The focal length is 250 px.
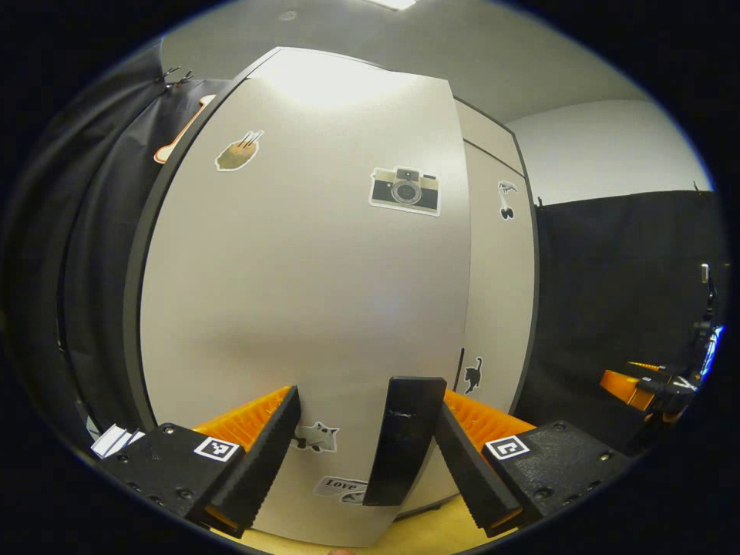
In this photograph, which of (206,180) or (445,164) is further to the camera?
(445,164)

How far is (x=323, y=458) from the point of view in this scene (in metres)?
0.119

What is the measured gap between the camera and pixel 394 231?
0.150m

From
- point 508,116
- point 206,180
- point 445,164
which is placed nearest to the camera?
point 206,180

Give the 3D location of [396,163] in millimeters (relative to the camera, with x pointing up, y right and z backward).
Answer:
(93, 20, -160)

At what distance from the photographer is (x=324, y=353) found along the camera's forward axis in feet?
0.431

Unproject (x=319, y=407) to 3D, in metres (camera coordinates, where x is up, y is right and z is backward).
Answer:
(-0.087, -0.029, -0.125)

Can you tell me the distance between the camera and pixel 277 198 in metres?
0.140

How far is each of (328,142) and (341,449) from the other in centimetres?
23.9

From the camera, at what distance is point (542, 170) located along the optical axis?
1.579 meters

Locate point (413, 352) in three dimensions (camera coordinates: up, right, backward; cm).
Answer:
(-5.1, 2.6, -14.0)

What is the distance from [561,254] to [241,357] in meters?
1.326

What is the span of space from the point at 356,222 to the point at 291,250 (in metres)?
0.043

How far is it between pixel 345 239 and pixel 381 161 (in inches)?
2.89

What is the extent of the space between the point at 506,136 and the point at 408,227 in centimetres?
45.0

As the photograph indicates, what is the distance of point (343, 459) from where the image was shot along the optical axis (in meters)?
0.121

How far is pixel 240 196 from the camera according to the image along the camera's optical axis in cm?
13.6

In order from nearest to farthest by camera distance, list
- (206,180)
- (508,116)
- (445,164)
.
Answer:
(206,180)
(445,164)
(508,116)

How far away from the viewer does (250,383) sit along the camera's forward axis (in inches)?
4.72

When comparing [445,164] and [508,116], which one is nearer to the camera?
[445,164]

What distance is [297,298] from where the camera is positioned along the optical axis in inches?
5.26

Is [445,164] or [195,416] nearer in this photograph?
[195,416]

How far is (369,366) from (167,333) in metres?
0.129
